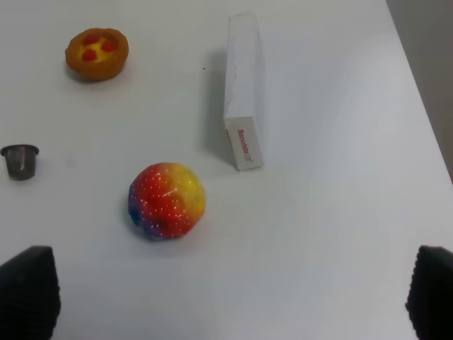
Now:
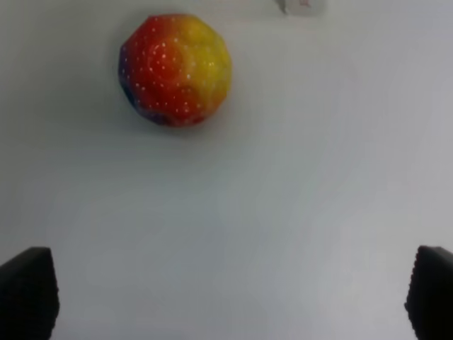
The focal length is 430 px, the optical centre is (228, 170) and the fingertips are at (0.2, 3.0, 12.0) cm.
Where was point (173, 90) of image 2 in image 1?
[166, 199]
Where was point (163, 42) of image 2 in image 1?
[159, 172]
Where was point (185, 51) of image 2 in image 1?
[173, 175]
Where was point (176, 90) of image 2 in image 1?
[168, 200]
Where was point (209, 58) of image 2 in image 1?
[189, 180]
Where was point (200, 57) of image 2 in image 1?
[183, 178]
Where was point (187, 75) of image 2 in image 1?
[175, 188]
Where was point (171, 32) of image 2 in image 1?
[163, 168]
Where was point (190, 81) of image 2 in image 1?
[177, 192]
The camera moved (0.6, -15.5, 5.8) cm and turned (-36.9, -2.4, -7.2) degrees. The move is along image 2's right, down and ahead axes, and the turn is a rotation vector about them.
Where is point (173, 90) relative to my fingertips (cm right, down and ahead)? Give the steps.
Same point in image 1: (166, 199)
Lens distortion: small
With the camera's turn undone = (166, 199) rotated by (36.9, 2.4, 7.2) degrees = (191, -117)
Shift in y = -117 - 90 = -207 px
Pixels from centre = -117 - 170 = -287 px
Depth = (focal length × move down - pixels from centre × move ahead) / shift = (430 × (-15.5) - (-287) × 5.8) / (-207) = (-6665 - (-1664.6)) / (-207) = -5000.4 / (-207) = 24.2 cm
Right of the camera = (x - centre x) × depth / focal length = (173 - 228) × 24.2 / 430 = -3.1 cm
Down from the camera = (y - centre y) × depth / focal length = (90 - 170) × 24.2 / 430 = -4.5 cm
From the fingertips = (right, down, depth) - fingertips = (-3.1, -4.5, 24.2) - (0.2, 3.0, 12.0) = (-3.3, -7.5, 12.2) cm
Would closing now pinch that exact spot? no
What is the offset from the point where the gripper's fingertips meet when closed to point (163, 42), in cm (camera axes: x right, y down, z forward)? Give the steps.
Same point in image 1: (159, 172)
Lens distortion: small
With the camera's turn undone = (159, 172) rotated by (36.9, 2.4, 7.2) degrees = (184, -159)
Shift in y = -159 - 42 = -201 px
Pixels from centre = -159 - 170 = -329 px
Depth = (focal length × move down - pixels from centre × move ahead) / shift = (430 × (-15.5) - (-329) × 5.8) / (-201) = (-6665 - (-1908.2)) / (-201) = -4756.8 / (-201) = 23.7 cm
Right of the camera = (x - centre x) × depth / focal length = (163 - 228) × 23.7 / 430 = -3.6 cm
Down from the camera = (y - centre y) × depth / focal length = (42 - 170) × 23.7 / 430 = -7.1 cm
From the fingertips = (right, down, depth) - fingertips = (-3.6, -7.1, 23.7) - (0.2, 3.0, 12.0) = (-3.8, -10.1, 11.7) cm
Would closing now pinch that exact spot? no
